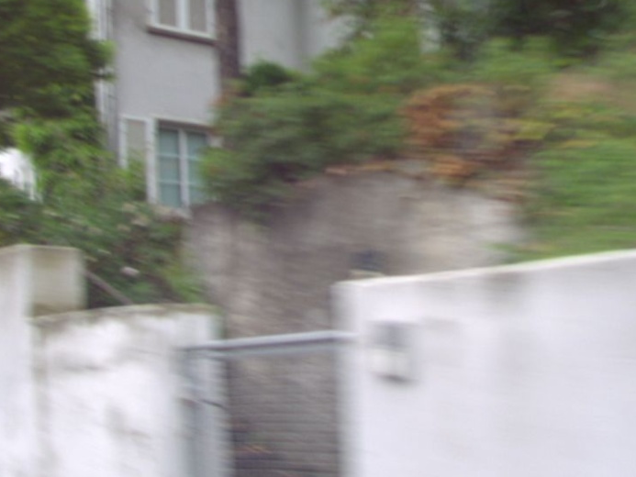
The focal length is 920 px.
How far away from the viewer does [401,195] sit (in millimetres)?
6077

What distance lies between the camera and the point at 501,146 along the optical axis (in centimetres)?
560

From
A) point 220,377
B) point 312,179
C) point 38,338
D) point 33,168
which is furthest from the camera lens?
point 33,168

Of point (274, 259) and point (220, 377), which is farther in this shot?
point (274, 259)

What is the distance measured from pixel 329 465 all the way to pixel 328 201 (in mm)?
1779

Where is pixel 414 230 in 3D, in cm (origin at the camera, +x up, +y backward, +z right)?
(4, -594, 62)

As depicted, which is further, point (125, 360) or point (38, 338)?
point (38, 338)

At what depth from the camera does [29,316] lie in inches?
225

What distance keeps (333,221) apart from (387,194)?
49 centimetres

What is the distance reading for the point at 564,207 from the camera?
4.35 m

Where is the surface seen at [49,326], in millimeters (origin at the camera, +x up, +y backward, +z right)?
(-506, -5413, -1598)

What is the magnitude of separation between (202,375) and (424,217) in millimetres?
1828

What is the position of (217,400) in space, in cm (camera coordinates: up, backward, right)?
(-85, -490, -55)

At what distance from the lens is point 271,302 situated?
667 cm

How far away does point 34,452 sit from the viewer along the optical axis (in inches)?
215

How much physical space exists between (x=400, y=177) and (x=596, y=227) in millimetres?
2244

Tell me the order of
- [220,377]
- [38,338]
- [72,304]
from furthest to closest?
[72,304] > [38,338] > [220,377]

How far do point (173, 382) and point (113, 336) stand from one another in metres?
0.45

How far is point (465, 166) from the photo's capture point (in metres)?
5.70

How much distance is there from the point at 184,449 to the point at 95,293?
1616 millimetres

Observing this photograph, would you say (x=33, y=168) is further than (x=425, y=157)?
Yes

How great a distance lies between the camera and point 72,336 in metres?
5.25

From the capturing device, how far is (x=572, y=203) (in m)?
4.68
